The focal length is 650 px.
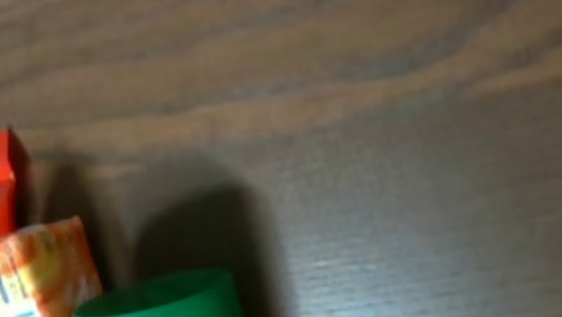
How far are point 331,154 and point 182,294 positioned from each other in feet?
0.270

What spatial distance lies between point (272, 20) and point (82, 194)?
11.7 cm

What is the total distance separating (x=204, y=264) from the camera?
0.933 feet

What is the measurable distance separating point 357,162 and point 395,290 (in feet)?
0.180

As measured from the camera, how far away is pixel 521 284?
0.824ft

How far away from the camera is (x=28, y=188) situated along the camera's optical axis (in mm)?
303

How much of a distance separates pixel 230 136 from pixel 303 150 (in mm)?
32

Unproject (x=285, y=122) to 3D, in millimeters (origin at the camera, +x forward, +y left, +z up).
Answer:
(269, -2, 14)

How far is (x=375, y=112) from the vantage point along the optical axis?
26.0 centimetres

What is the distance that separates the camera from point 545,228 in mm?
247

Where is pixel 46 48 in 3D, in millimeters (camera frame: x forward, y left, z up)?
(294, 105, 48)

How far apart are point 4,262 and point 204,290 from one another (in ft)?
0.269

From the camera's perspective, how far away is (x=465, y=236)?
25.5cm

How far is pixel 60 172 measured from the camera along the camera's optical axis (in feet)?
0.978

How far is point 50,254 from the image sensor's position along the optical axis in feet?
0.869

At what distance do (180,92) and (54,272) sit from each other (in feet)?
0.301

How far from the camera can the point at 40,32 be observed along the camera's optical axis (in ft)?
0.962

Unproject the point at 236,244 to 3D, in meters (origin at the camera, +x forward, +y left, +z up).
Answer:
(0.280, 0.020, -0.038)
